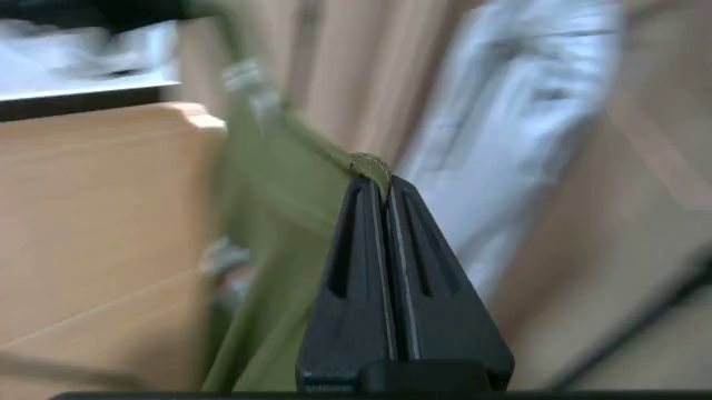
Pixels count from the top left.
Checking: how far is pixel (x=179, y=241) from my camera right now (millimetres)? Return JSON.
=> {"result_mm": 1202}
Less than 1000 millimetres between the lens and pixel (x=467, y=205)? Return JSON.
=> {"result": true}
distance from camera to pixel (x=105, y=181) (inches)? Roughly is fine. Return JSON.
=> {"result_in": 52}
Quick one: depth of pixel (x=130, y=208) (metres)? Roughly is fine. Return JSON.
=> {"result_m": 1.26}
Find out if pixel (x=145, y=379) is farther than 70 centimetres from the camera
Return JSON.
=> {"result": true}
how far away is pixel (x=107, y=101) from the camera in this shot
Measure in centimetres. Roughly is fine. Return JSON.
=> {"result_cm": 164}
